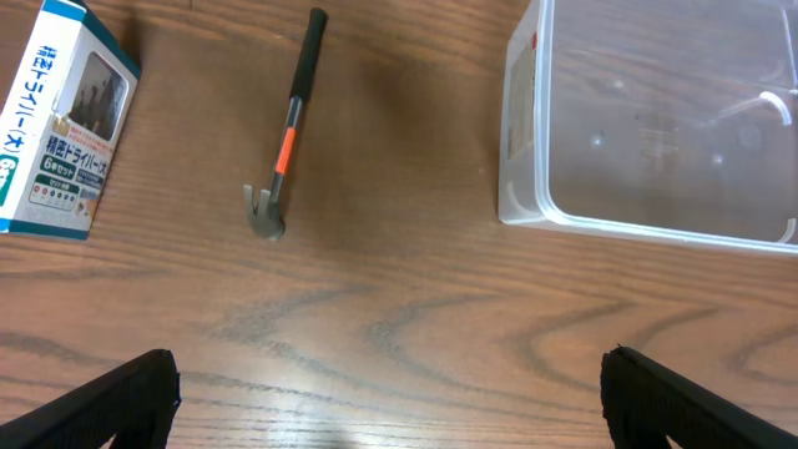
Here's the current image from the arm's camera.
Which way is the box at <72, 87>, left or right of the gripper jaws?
Left.
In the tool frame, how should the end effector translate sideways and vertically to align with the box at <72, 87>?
19.0 cm left, then 4.1 cm up.
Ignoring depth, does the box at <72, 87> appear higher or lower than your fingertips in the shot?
Higher.
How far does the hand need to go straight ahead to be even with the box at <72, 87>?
17.2 cm.
